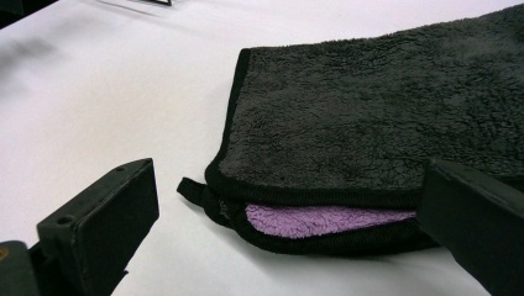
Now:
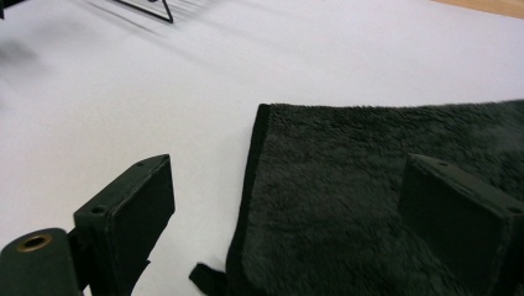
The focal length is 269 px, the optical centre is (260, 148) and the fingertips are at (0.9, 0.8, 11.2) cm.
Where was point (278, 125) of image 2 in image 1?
[258, 63]
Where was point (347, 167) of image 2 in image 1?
[321, 87]
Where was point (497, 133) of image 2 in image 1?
[468, 43]
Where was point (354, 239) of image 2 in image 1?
[323, 140]
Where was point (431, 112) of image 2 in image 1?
[403, 34]
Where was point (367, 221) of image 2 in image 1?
[336, 125]
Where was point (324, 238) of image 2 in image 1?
[296, 143]
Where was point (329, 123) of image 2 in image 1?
[305, 56]
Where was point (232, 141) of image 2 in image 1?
[221, 88]
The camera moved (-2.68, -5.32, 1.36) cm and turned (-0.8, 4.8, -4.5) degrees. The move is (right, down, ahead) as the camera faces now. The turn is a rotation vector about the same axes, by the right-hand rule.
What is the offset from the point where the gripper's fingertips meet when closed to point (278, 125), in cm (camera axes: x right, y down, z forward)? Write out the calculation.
Match in image 1: (258, 63)
Lens distortion: small
Without the rotation = (258, 63) rotated by (0.8, -4.8, 4.5) degrees = (242, 58)
Parallax in y = 58 - 125 = -67 px
Pixels from centre = 58 - 148 = -90 px
Depth = (focal length * move down - pixels from centre * move ahead) / parallax = (269 * (-5.32) - (-90) * 1.36) / (-67) = (-1431.08 - (-122.4)) / (-67) = -1308.68 / (-67) = 19.5 cm
Right of the camera = (x - centre x) * depth / focal length = (278 - 260) * 19.5 / 269 = 1.3 cm
Down from the camera = (y - centre y) * depth / focal length = (125 - 148) * 19.5 / 269 = -1.7 cm
From the fingertips = (right, down, depth) - fingertips = (1.3, -1.7, 19.5) - (0.9, 0.8, 11.2) = (0.4, -2.5, 8.3) cm
Between the fingers? no
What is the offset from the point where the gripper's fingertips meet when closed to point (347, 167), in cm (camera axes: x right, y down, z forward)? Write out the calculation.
Match in image 1: (321, 87)
Lens distortion: small
Without the rotation = (321, 87) rotated by (0.8, -4.8, 4.5) degrees = (303, 88)
Parallax in y = 88 - 167 = -79 px
Pixels from centre = 88 - 148 = -60 px
Depth = (focal length * move down - pixels from centre * move ahead) / parallax = (269 * (-5.32) - (-60) * 1.36) / (-79) = (-1431.08 - (-81.6)) / (-79) = -1349.48 / (-79) = 17.1 cm
Right of the camera = (x - centre x) * depth / focal length = (347 - 260) * 17.1 / 269 = 5.5 cm
Down from the camera = (y - centre y) * depth / focal length = (167 - 148) * 17.1 / 269 = 1.2 cm
From the fingertips = (right, down, depth) - fingertips = (5.5, 1.2, 17.1) - (0.9, 0.8, 11.2) = (4.6, 0.4, 5.9) cm
Between the fingers? no
